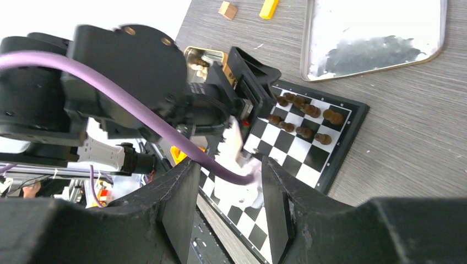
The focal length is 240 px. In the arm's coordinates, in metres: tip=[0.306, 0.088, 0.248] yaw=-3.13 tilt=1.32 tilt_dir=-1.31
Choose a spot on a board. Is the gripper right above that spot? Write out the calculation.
Board: pixel (311, 159)
Spot straight below the gripper: (229, 159)
Offset right in the image: about -0.052 m (measured in the arm's xy plane; from this camera angle, the point appears right of the landing spot)
Offset up in the image: about 0.045 m
Image right, in the arm's axes = (cos(yaw), sin(yaw)) = (cos(-3.13), sin(-3.13)) = (-1.000, -0.012)
Image up, in the arm's axes = (-sin(yaw), cos(yaw)) = (0.012, -1.000)
Move = offset right * image right + offset up * image up = -0.052 * (-1.000, -0.012) + 0.045 * (0.012, -1.000) = (0.053, -0.044) m
Target = tip + move = (0.306, 0.088) + (0.053, -0.044) = (0.359, 0.044) m
Distance to move = sqrt(0.053^2 + (-0.044)^2) = 0.069 m
Lined up (within 0.02 m)? 0.069 >= 0.02, so no
